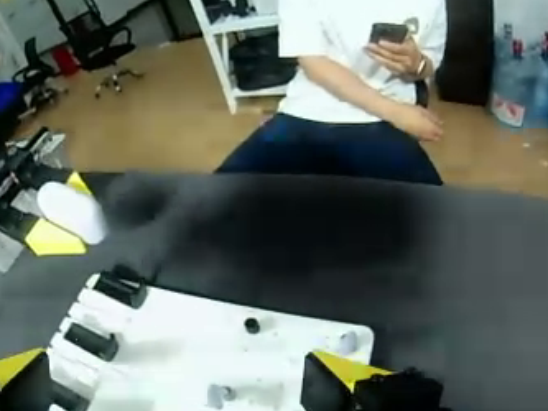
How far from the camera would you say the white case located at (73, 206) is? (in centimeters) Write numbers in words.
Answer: twenty centimetres
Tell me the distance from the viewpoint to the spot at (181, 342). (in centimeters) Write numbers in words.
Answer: twenty-eight centimetres
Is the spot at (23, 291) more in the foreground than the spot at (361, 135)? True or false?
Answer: true
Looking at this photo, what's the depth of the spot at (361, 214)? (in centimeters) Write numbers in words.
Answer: thirty-six centimetres
